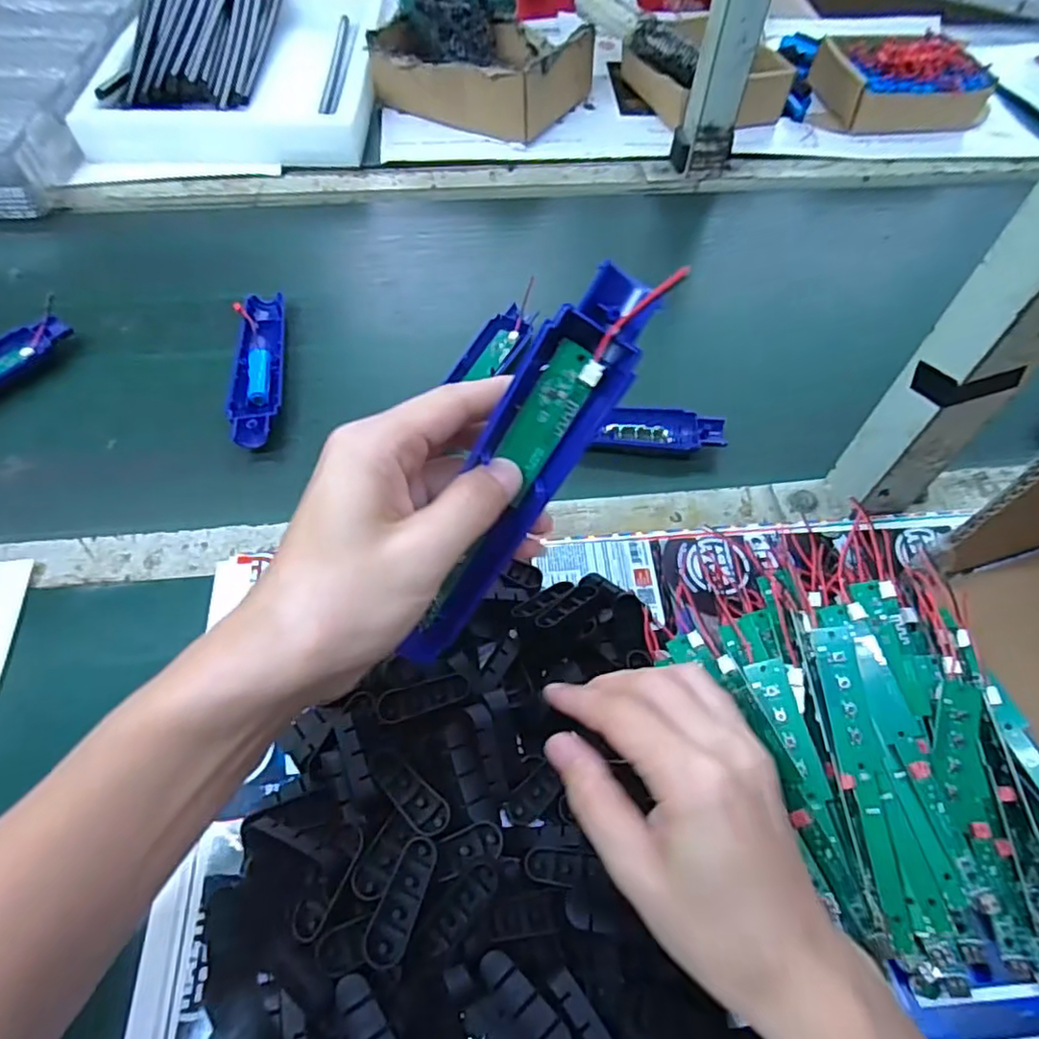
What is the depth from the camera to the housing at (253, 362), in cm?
52.0
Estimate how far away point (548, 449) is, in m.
0.252
